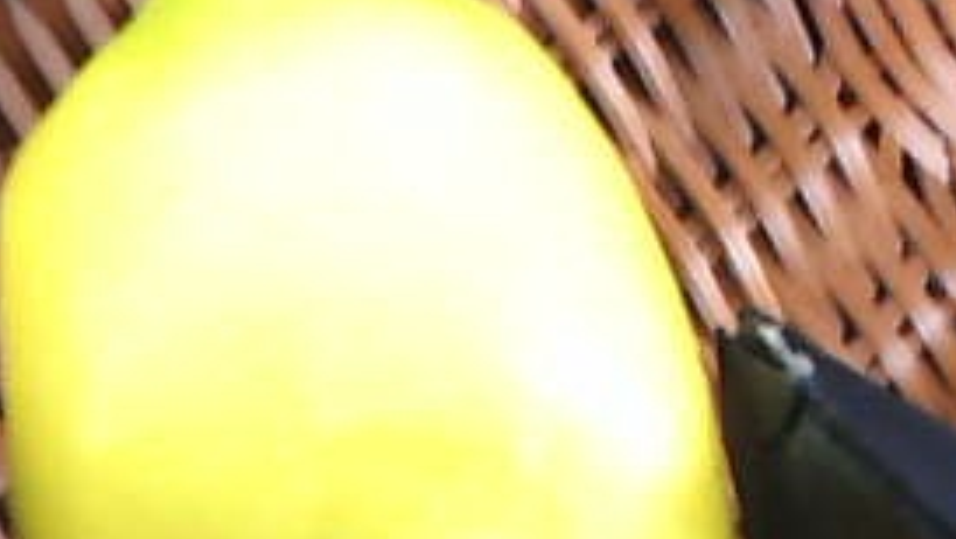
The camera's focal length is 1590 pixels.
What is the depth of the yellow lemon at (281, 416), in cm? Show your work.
True size ~ 5.3 cm
Edge pixels: (4, 442), (709, 378)
Size in pixels = sqrt((709 - 4)**2 + (442 - 378)**2) = 708 px
Depth = focal length * true size / size in pixels = 1590 * 5.3 / 708 = 11.9 cm
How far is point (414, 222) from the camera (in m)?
0.11
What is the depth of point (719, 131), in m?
0.17
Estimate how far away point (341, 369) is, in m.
0.11
